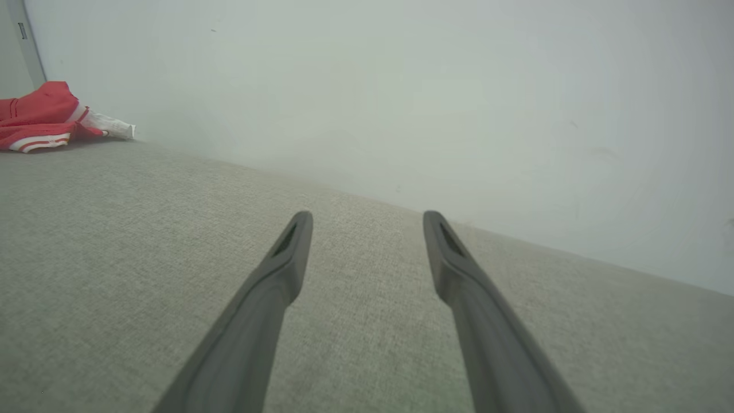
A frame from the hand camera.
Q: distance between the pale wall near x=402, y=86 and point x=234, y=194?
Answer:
29.5 cm
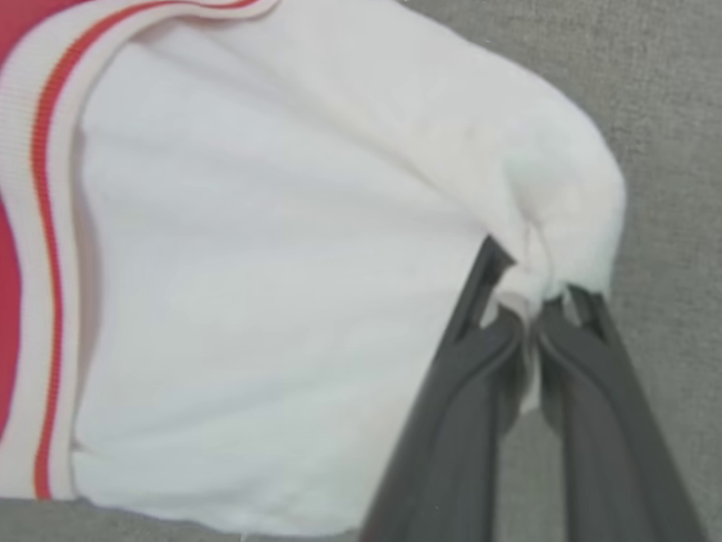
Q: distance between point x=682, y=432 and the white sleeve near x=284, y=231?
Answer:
11.3 cm
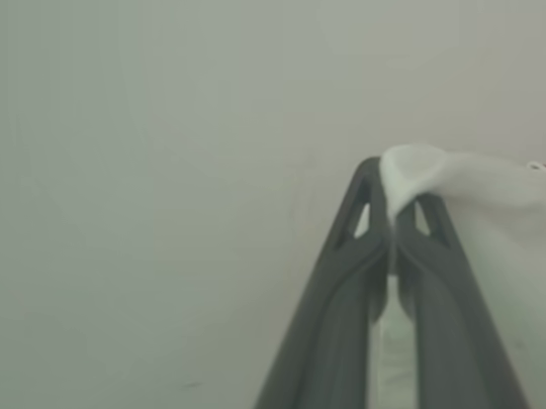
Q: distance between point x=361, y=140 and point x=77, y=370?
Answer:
23.7 cm
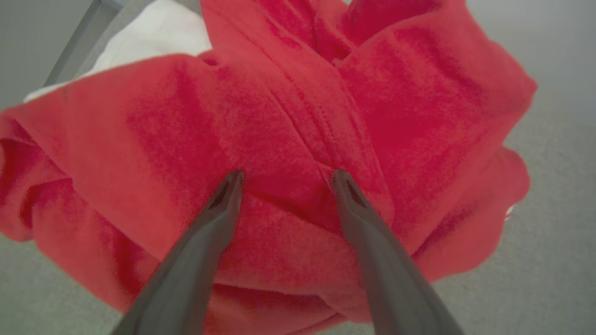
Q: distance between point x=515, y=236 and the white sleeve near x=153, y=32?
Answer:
27.2 cm
